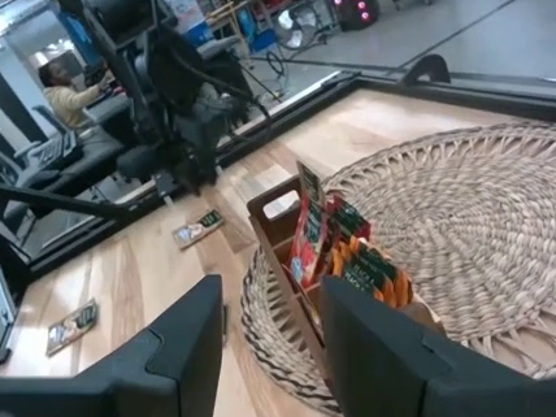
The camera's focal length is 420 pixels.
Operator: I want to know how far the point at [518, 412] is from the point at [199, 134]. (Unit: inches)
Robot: 19.2 inches.
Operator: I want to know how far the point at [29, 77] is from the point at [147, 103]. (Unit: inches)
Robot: 183.7 inches.
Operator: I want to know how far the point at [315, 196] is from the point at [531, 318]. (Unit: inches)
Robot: 6.7 inches.
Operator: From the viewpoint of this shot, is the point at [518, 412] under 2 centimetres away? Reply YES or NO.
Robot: NO.
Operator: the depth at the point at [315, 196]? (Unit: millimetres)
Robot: 357 millimetres.
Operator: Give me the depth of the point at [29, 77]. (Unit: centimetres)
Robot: 422.6 centimetres.
